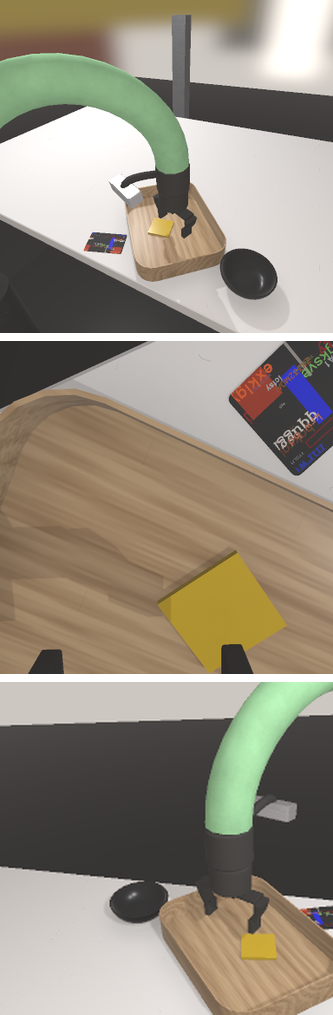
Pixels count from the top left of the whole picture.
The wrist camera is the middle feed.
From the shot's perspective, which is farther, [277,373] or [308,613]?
[308,613]

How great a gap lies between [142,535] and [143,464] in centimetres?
3.7

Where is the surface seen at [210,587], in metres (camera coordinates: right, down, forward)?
(0.023, 0.041, 0.176)

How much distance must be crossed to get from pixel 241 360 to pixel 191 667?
164 mm

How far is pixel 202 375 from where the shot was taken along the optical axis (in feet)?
0.532

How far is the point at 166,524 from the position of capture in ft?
0.568

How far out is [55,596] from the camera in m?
0.180

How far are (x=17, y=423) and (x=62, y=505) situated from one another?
47mm

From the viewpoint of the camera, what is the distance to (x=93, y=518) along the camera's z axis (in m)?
0.172

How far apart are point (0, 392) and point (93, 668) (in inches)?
37.56

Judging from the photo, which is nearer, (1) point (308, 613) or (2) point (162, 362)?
(2) point (162, 362)

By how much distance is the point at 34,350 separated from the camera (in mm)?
920

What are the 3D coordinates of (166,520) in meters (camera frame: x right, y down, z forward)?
(0.000, 0.007, 0.173)

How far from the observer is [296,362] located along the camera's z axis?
0.161 metres

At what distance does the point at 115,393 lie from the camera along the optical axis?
16.3 centimetres

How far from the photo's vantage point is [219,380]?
0.163m
